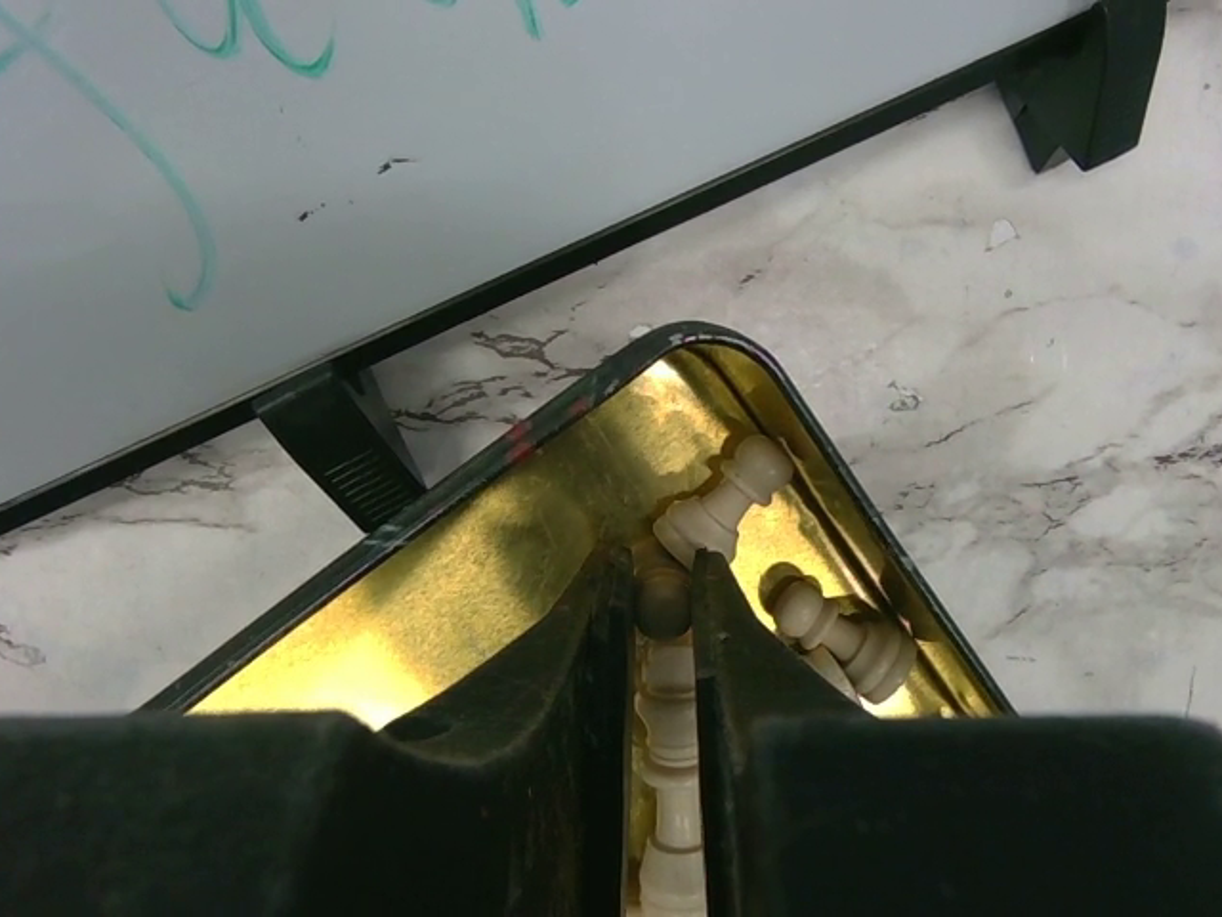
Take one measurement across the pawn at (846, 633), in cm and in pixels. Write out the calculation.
Real span ≈ 2.9 cm
Opposite edges: (786, 587), (905, 679)
Span in the image = √((905 − 786)² + (679 − 587)²) = 150 px
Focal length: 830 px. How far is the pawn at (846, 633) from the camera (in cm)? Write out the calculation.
Distance = focal length × real span ÷ span in the image = 830 × 2.9 ÷ 150 = 16.0 cm
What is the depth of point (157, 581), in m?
0.16
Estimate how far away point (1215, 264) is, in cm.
18.4
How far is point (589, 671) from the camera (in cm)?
9.1
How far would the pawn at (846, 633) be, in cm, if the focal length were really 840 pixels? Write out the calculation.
Distance = focal length × real span ÷ span in the image = 840 × 2.9 ÷ 150 = 16.2 cm
